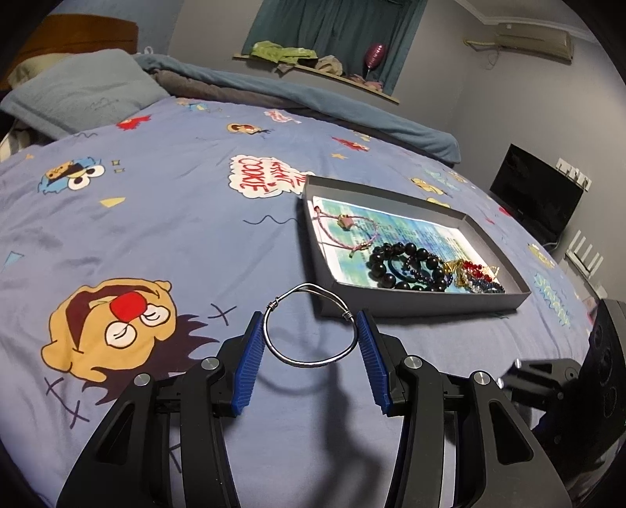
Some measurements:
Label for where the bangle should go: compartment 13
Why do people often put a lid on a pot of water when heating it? A lid keeps the heat in, so the water boils sooner.
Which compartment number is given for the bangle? The bangle should go in compartment 13.
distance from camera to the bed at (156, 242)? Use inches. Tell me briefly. I'd say 6.9 in.
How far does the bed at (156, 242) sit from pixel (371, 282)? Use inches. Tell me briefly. 7.6 in
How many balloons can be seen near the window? There is one balloon near the window.
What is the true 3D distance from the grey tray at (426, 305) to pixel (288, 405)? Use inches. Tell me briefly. I get 5.2 in.
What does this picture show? A robot gripper holds a silver bangle above a bed with a cartoon-patterned cover, where a grey tray of bracelets lies, in a room with a dark screen and a curtained window.
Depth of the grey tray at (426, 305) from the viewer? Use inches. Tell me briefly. 7.1 in or so.
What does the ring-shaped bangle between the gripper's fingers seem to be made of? Shiny silver-coloured metal
